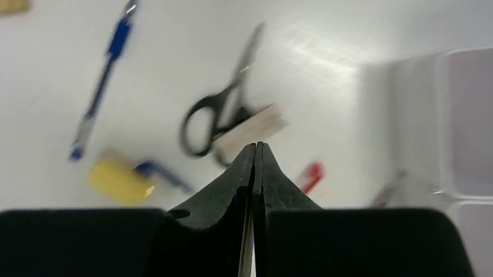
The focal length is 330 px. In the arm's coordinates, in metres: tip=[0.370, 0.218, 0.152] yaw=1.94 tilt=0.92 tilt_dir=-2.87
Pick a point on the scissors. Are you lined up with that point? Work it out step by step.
Scissors: at (213, 102)
Spot straight below the gripper: (245, 138)
Error right in the picture ~ -0.025 m
Error up in the picture ~ 0.030 m
Picture right, in the arm's axes = (cos(yaw), sin(yaw)) = (cos(1.94), sin(1.94)) = (-0.361, 0.933)
Picture up, in the arm's axes = (-sin(yaw), cos(yaw)) = (-0.933, -0.361)
Move = error right * picture right + error up * picture up = -0.025 * (-0.361, 0.933) + 0.030 * (-0.933, -0.361) = (-0.019, -0.034) m
Target = tip + move = (0.370, 0.218) + (-0.019, -0.034) = (0.351, 0.184) m
Distance to move = sqrt((-0.019)**2 + (-0.034)**2) = 0.039 m
Lined up (within 0.02 m)? 0.039 >= 0.02, so no
